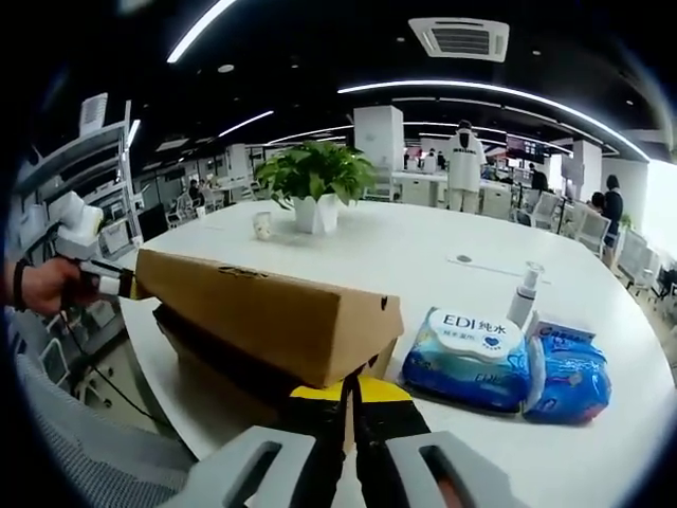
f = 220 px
How far is the surface at 407,167 from me, looking through this camera (centimetres)? Number only.
509
Distance of the surface at 425,95 from the lens (centimetres)? Number only.
363
What is the depth value of the surface at 366,125 (centimetres)? Number only.
457
Depth to the surface at 395,407, please. Give it in centimetres. Number only.
8
what is distance of the surface at 369,240 to the camera
Give it in centimetres. Number only.
63
What's the camera's distance to the surface at 445,94 (centimetres)? Number only.
338
